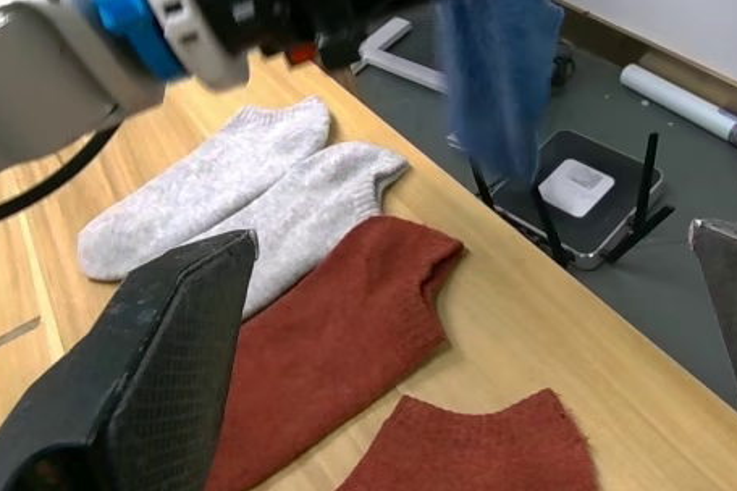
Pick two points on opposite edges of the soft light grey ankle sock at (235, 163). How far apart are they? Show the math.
Real span ≈ 18.8 cm
Opposite edges: (86, 274), (321, 100)
Apparent span = sqrt((321 - 86)^2 + (274 - 100)^2) = 292 px
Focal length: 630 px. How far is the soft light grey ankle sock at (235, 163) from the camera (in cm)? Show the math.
Depth = focal length * real span / apparent span = 630 * 18.8 / 292 = 40.6 cm
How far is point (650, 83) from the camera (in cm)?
130.7
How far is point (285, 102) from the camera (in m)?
0.470
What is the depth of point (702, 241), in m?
0.104
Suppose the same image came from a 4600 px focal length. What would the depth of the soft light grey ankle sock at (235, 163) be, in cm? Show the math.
Depth = focal length * real span / apparent span = 4600 * 18.8 / 292 = 296.2 cm
